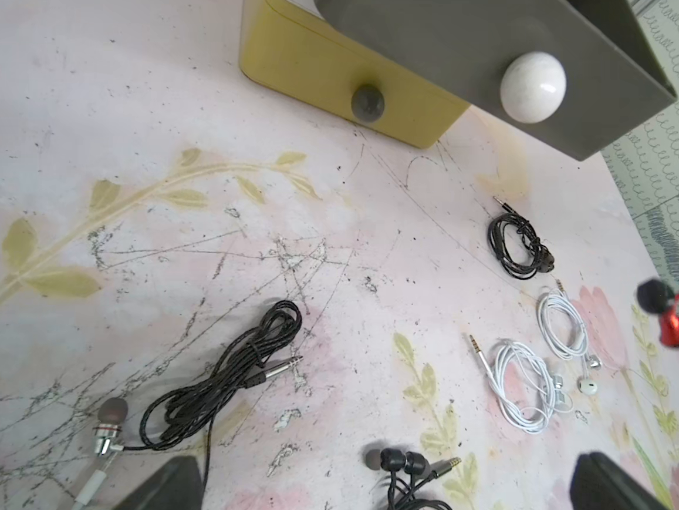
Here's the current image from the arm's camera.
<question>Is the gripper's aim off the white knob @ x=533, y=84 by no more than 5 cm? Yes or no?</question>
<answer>No.</answer>
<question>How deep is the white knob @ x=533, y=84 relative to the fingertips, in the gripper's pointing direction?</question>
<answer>Approx. 12.7 cm.</answer>
